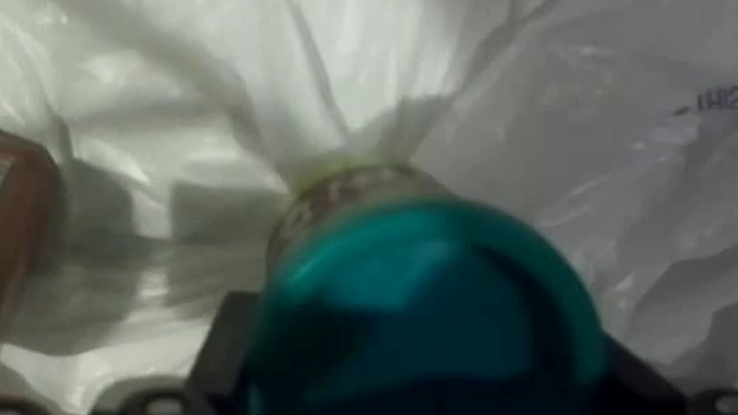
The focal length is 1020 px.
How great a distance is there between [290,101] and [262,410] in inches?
2.83

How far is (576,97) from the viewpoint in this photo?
19.5cm

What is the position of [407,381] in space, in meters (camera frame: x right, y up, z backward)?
(0.005, -0.024, -0.144)

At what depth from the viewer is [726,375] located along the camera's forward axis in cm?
21.4

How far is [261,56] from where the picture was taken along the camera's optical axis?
0.631 feet

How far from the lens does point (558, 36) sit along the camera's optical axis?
0.192 metres

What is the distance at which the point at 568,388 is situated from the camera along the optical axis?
14.6cm

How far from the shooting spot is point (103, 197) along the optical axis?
199 mm

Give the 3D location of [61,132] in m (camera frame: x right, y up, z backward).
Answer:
(-0.061, 0.015, -0.195)

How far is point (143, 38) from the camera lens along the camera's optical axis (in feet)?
0.631

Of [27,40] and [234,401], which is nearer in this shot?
[234,401]

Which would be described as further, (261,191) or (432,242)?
(261,191)

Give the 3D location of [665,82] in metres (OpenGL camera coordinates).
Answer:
(0.053, 0.023, -0.196)

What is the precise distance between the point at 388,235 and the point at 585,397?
0.119ft

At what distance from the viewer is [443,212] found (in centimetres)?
13.8

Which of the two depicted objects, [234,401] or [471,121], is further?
[471,121]

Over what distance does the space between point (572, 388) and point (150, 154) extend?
0.312ft

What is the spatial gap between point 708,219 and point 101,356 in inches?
4.71

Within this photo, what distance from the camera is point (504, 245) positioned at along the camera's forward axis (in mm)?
139

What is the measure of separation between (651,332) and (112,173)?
0.110 m
